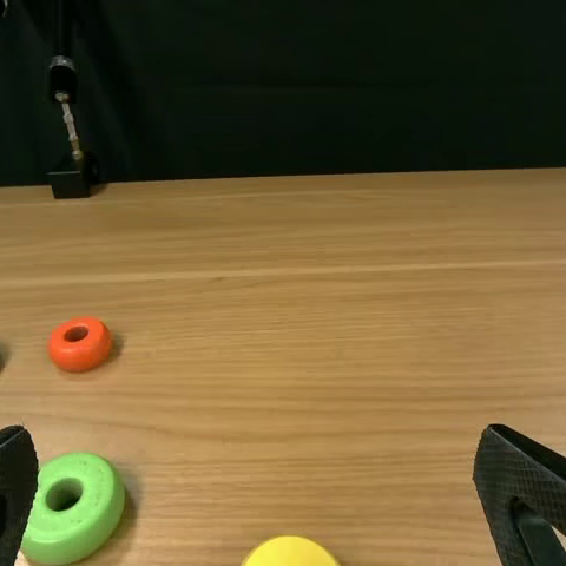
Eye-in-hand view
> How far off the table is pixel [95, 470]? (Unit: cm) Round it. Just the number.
2
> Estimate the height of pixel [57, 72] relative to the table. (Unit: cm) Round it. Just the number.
14
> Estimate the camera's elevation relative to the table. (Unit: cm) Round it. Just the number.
23
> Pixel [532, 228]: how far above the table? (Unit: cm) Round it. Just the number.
0
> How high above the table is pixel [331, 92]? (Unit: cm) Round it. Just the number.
8
